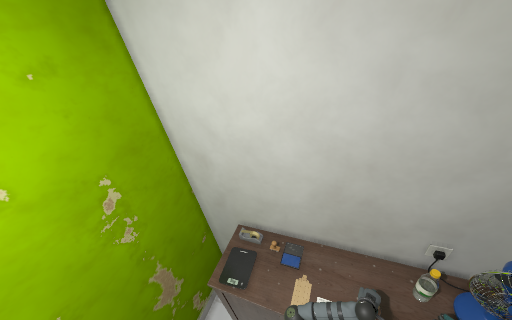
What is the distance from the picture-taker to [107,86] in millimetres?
858

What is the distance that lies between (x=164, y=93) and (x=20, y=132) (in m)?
0.52

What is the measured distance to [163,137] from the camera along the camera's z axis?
115.1 centimetres

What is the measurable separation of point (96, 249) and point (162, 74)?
0.83 m

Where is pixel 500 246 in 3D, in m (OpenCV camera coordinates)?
(0.993, 0.351, 0.815)

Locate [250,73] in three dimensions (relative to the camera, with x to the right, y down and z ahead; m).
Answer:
(-0.021, -0.335, 0.775)

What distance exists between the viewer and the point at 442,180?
74.5 centimetres

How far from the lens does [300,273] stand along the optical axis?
1101mm

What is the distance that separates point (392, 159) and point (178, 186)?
116.3 centimetres

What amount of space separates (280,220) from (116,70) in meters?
1.15

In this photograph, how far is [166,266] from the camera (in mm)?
1261

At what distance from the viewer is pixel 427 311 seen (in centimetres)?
88.8

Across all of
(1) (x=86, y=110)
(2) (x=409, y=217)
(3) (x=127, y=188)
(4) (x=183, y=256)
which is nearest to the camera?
(1) (x=86, y=110)

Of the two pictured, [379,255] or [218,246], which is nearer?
[379,255]

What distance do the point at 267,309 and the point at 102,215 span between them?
2.940 feet

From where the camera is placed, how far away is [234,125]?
95.1cm

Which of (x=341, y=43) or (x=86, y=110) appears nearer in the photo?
(x=341, y=43)

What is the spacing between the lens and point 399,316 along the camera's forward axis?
0.89 meters

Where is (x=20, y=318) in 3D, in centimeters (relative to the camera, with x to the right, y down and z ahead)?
(-79.5, 53.5, 67.7)

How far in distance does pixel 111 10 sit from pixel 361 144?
3.804ft

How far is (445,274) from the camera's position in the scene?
991 millimetres

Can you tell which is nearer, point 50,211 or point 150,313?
point 50,211

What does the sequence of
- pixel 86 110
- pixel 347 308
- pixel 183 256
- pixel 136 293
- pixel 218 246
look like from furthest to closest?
pixel 218 246
pixel 183 256
pixel 136 293
pixel 86 110
pixel 347 308
